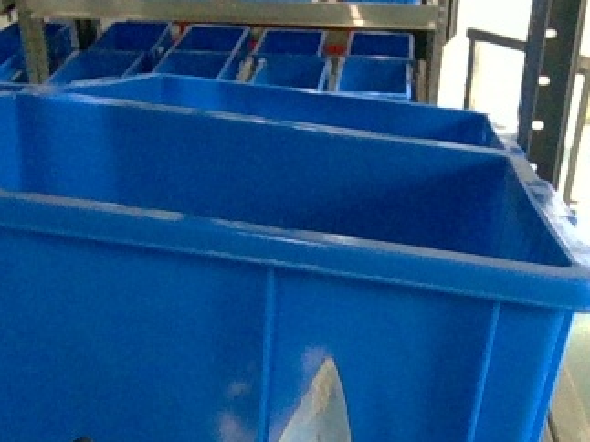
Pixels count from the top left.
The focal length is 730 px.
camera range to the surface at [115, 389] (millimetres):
348
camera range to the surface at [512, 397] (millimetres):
322
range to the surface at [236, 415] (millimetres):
342
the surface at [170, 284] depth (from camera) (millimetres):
329
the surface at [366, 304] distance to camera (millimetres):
317
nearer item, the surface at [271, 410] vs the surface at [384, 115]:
surface at [271, 410]
